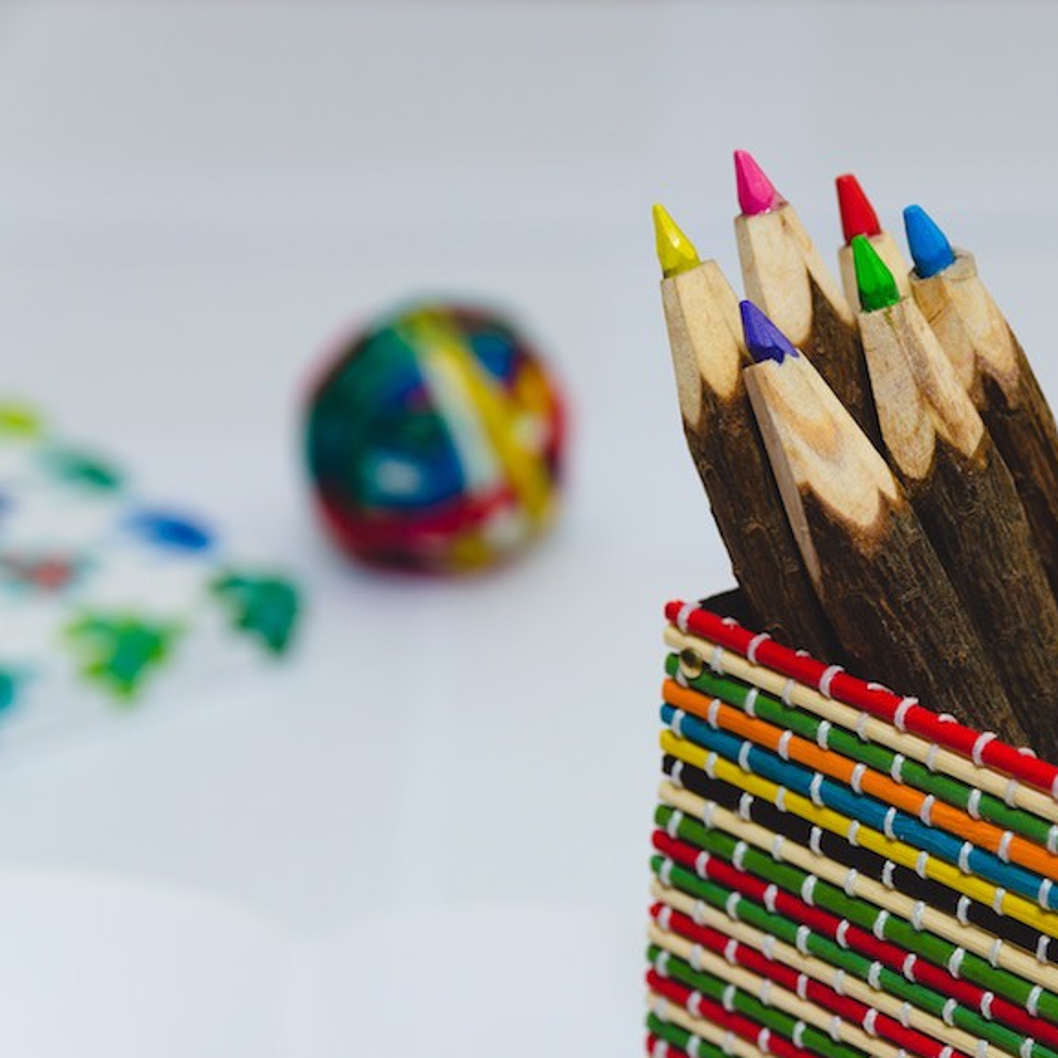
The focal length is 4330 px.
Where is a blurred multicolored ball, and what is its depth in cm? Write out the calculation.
Position in the image: (437, 440)
Edge pixels: (417, 569), (457, 303)
Size in pixels = √((457 - 417)² + (569 - 303)²) = 269 px
True size ≈ 4.5 cm
Depth = focal length × true size / size in pixels = 4330 × 4.5 / 269 = 72.4 cm
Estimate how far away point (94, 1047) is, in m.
0.559
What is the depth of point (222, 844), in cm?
66.8
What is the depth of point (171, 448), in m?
0.823
